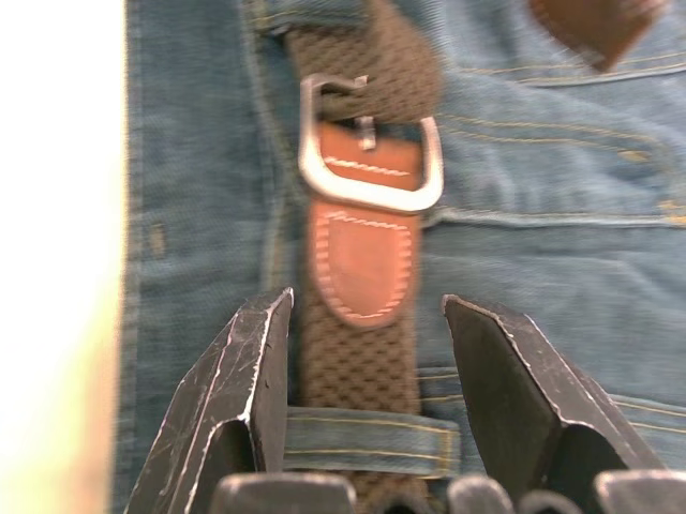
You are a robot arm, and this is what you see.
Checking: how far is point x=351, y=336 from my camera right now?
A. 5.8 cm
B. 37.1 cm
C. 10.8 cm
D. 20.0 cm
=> C
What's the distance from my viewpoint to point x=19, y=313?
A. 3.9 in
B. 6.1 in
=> A
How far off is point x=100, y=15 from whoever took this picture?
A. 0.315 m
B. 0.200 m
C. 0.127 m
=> C
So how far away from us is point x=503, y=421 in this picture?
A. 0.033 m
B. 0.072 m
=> B
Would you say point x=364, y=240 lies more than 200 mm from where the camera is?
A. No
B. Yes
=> A
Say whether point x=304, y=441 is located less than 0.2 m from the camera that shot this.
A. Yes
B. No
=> A
